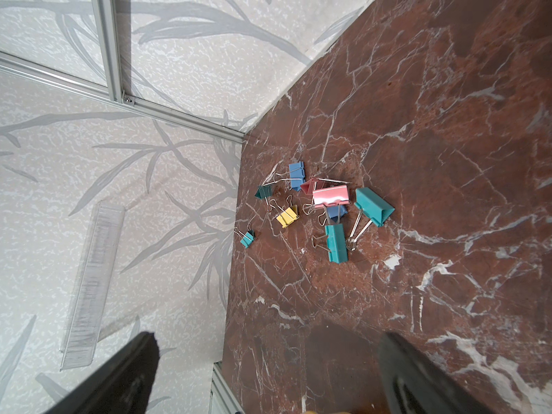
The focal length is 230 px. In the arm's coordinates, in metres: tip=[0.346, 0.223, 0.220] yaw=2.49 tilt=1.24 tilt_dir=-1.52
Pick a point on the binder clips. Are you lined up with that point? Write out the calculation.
Binder clips: at (331, 195)
Going straight down, the gripper lands at: (501, 321)
Gap right in the image: about -0.143 m
Gap up in the image: about 0.148 m
Image right, in the arm's axes = (cos(yaw), sin(yaw)) = (cos(2.49), sin(2.49)) = (-0.795, 0.606)
Image up, in the arm's axes = (-sin(yaw), cos(yaw)) = (-0.606, -0.795)
Move = gap right * image right + gap up * image up = -0.143 * (-0.795, 0.606) + 0.148 * (-0.606, -0.795) = (0.024, -0.204) m
Goal = tip + move = (0.346, 0.223) + (0.024, -0.204) = (0.370, 0.019) m
Distance to move = sqrt(0.024^2 + (-0.204)^2) = 0.205 m
Lined up (within 0.02 m)? 0.205 >= 0.02, so no
